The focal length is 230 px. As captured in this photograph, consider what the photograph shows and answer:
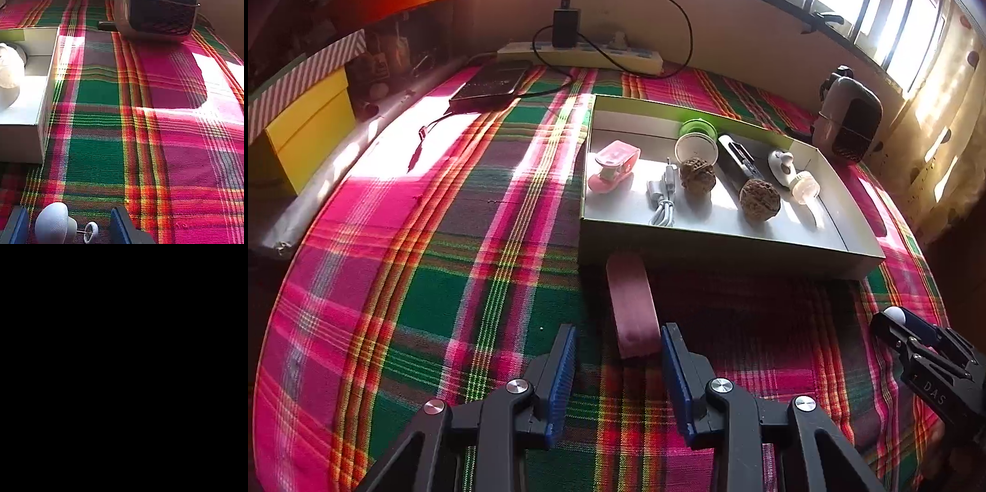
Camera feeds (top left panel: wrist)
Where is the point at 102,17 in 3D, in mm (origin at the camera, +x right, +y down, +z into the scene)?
(-25, -181, 375)

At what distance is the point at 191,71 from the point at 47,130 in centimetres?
19.2

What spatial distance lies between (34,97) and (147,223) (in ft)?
0.44

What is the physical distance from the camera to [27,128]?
0.12 meters

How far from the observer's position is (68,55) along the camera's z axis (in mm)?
252

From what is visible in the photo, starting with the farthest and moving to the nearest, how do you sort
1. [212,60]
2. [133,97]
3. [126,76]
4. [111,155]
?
1. [212,60]
2. [126,76]
3. [133,97]
4. [111,155]

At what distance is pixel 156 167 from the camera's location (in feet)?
0.51

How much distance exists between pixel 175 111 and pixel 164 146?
47 mm

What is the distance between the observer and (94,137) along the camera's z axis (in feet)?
0.54

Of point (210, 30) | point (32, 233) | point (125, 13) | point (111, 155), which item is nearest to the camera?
point (32, 233)

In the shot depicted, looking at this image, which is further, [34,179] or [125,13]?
[125,13]

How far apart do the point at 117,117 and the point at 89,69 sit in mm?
75

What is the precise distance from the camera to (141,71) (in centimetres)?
24.7

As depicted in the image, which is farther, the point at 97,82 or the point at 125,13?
the point at 125,13

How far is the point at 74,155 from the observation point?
15.1 cm

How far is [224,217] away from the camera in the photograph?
0.14 meters

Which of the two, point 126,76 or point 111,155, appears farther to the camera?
point 126,76

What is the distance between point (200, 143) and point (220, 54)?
8.95 inches

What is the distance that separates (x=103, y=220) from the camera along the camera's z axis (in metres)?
0.12

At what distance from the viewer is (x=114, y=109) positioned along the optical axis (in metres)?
0.19

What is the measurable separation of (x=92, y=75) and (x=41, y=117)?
106mm

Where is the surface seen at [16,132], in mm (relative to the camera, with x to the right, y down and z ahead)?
(-57, 5, 118)

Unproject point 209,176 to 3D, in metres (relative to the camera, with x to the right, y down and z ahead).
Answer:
(0.065, 0.037, 0.158)
